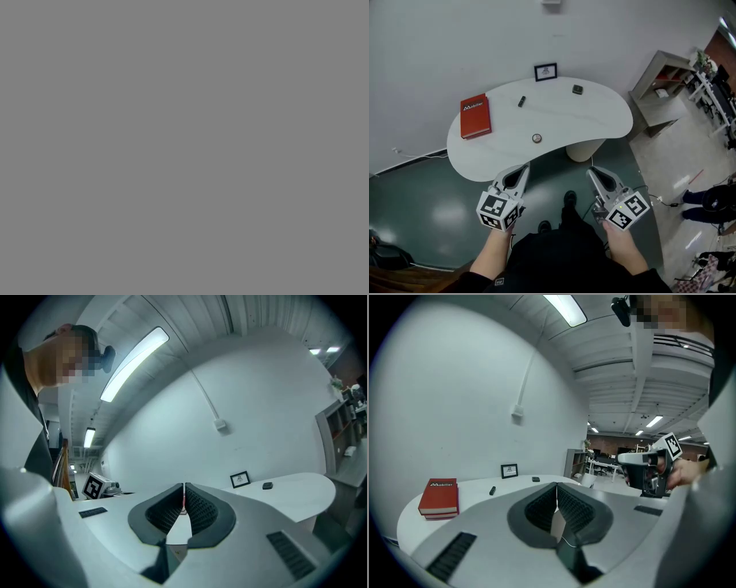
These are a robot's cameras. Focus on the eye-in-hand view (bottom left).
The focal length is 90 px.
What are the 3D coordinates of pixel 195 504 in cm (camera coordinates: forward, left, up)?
(8.0, -1.2, -6.9)

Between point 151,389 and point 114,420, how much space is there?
147.1 cm

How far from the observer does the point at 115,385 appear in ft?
2.716

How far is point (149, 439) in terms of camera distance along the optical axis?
1214 millimetres

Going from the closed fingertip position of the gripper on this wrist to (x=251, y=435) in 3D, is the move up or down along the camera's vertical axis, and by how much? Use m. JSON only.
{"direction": "up", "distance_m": 0.099}

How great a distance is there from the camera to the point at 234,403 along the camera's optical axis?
2.367 ft

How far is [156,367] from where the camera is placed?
1126 millimetres

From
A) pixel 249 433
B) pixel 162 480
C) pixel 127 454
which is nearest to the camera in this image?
pixel 249 433

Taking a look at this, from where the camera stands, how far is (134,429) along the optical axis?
1421 millimetres

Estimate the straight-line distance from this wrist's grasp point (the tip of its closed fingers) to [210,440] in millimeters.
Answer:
760

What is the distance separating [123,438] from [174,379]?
1.546m

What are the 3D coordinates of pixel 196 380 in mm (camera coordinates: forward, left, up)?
(920, -148, 729)

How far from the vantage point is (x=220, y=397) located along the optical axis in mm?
787

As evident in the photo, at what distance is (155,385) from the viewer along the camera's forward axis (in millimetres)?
1248

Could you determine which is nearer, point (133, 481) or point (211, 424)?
point (211, 424)

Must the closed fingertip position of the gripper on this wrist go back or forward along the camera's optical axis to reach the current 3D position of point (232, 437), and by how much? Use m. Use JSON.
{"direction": "forward", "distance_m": 0.618}

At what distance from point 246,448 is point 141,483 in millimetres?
1570

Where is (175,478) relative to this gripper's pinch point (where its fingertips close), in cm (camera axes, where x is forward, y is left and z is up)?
(87.0, 9.9, -40.1)

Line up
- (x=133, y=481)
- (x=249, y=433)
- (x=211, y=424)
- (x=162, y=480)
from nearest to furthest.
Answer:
(x=249, y=433) < (x=211, y=424) < (x=162, y=480) < (x=133, y=481)

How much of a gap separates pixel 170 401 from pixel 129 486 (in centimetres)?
175.9

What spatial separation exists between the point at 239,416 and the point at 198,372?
74.4 centimetres

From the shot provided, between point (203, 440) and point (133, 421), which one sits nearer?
point (203, 440)

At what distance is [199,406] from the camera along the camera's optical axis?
0.888 meters

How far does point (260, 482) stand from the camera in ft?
1.669

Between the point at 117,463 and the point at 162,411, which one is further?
the point at 117,463

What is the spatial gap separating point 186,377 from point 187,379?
0.166 feet

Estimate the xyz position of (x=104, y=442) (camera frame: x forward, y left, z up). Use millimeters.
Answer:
(2356, 2717, -54)
